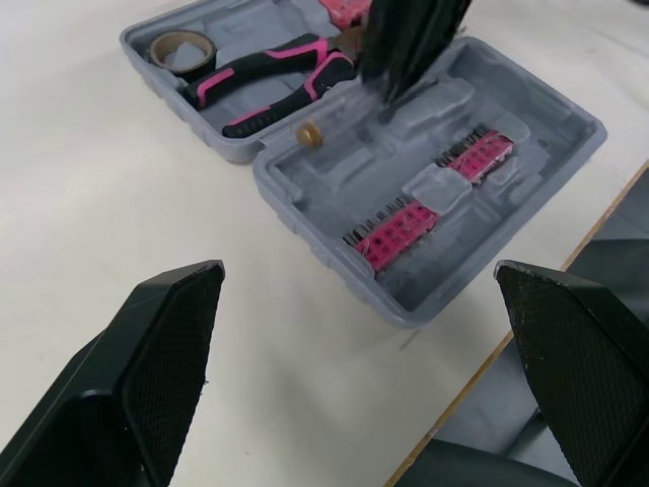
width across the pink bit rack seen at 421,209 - 1.9 centimeters.
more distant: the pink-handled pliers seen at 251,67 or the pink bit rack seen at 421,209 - The pink-handled pliers.
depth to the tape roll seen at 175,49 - 25.4 centimeters.
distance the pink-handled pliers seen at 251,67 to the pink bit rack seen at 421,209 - 13.6 centimeters.
